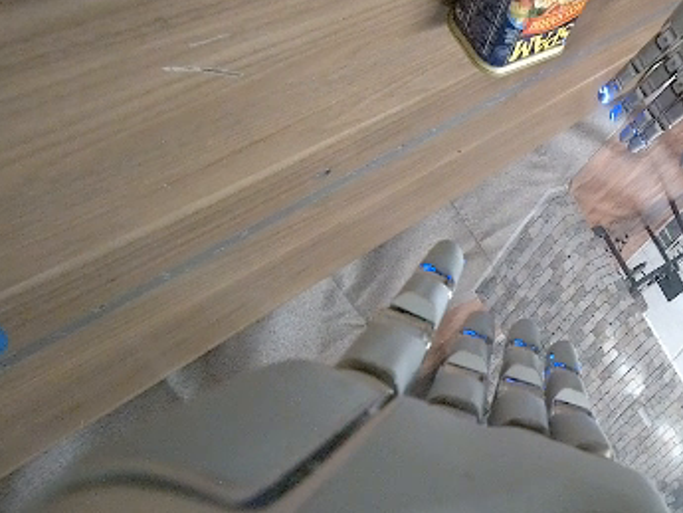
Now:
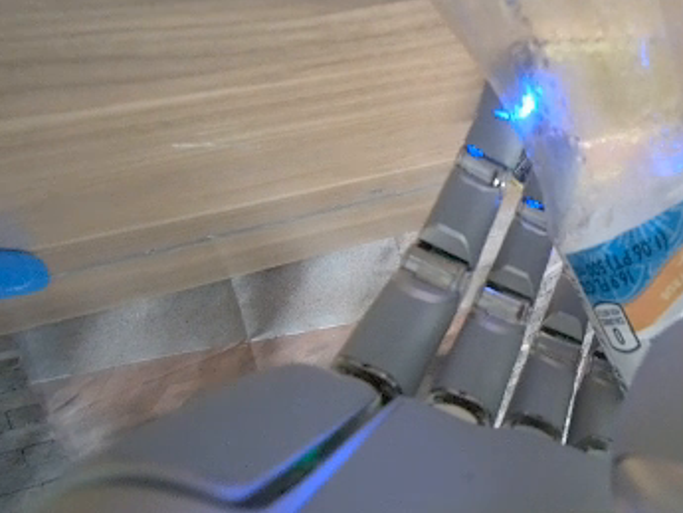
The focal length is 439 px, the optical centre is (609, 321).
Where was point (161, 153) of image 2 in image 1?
[148, 86]
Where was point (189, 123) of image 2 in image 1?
[183, 27]
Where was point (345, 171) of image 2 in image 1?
[307, 129]
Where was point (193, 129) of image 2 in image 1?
[186, 37]
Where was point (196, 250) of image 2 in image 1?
[143, 308]
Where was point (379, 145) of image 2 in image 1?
[342, 76]
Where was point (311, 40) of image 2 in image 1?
out of view
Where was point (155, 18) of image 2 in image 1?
out of view
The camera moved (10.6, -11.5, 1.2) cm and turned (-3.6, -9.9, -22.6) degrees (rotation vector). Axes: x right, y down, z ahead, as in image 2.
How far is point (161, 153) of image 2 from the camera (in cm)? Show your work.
Same point in image 1: (148, 86)
Lens distortion: small, but non-square pixels can throw off triangulation
Estimated depth ≈ 23.1 cm
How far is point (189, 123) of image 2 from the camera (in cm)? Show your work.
Same point in image 1: (183, 27)
Lens distortion: small, but non-square pixels can throw off triangulation
Estimated depth ≈ 21.3 cm
